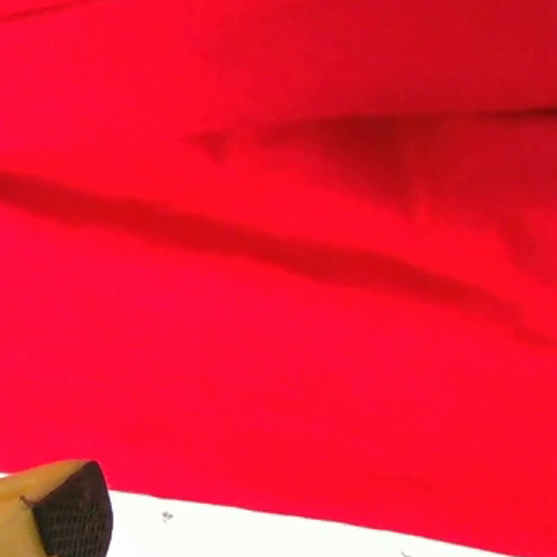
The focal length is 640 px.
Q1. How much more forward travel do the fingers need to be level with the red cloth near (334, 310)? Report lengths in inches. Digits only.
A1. 2.5

